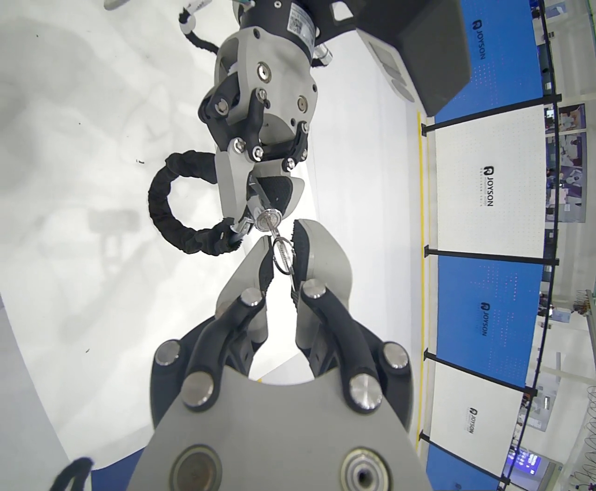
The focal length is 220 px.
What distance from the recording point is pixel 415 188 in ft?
8.049

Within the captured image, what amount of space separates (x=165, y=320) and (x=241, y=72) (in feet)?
1.423

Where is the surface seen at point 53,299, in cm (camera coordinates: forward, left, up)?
(31.4, 35.3, -9.2)

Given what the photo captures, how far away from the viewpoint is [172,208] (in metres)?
0.409

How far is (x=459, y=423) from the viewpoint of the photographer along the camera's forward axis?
269.1cm

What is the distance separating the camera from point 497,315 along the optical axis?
7.283ft

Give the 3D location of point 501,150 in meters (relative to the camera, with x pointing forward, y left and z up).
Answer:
(2.034, -2.108, 0.868)

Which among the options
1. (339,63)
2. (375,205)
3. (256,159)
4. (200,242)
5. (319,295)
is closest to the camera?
(319,295)

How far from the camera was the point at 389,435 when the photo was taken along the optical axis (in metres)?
0.051

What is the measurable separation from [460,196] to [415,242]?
28.42 inches

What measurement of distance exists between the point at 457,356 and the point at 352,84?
10.703 feet

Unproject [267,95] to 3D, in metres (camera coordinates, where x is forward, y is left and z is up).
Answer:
(0.146, 0.014, 0.096)

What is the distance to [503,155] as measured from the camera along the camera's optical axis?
2.030m

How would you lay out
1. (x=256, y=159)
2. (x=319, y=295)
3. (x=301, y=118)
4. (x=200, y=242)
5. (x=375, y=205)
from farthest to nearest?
(x=375, y=205) → (x=200, y=242) → (x=301, y=118) → (x=256, y=159) → (x=319, y=295)

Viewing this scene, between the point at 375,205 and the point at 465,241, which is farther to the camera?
the point at 465,241

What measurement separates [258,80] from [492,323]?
10.717 ft

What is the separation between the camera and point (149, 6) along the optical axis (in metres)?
0.356

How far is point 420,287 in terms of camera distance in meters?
2.655

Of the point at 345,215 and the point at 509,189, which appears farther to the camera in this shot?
the point at 509,189

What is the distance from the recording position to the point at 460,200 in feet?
7.902

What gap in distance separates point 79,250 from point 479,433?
4258 millimetres

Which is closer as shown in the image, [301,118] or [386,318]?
[301,118]

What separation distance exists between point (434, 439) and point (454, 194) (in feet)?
11.496
